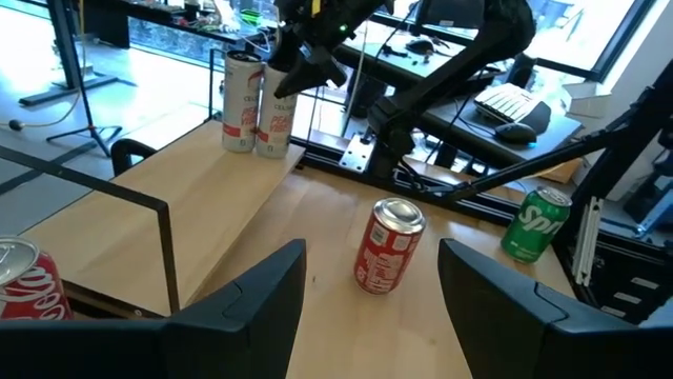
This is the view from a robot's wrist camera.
> What is the remaining forward travel for the fingers to reach the red Coca-Cola can at (x=34, y=300)?
About 10.7 centimeters
> how far to strafe and how far to raise or lower to aim at the red Coca-Cola can at (x=34, y=300)
Left 23.3 centimeters / down 10.2 centimeters
